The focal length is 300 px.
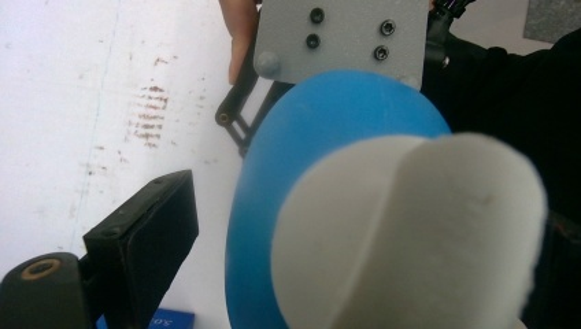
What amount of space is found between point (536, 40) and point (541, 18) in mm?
79

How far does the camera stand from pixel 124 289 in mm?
65

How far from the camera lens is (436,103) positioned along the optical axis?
1.415 ft

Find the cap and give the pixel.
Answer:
(411, 232)

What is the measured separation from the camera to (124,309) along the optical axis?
0.066 meters

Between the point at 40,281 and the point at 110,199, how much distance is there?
33.6 centimetres

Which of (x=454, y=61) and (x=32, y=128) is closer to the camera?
(x=32, y=128)

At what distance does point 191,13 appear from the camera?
0.354 metres

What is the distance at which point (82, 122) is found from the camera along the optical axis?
1.142ft

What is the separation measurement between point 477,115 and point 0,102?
1.923 ft

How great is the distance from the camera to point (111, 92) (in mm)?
349

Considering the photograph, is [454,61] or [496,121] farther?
[454,61]

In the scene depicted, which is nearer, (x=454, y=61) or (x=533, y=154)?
(x=533, y=154)

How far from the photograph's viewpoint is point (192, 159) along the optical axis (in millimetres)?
354

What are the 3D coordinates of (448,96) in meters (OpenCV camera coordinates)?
(0.228, -0.099, 0.427)

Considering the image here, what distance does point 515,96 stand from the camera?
0.367 meters

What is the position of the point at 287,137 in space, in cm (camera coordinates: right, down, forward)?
(-0.1, -0.8, 8.5)
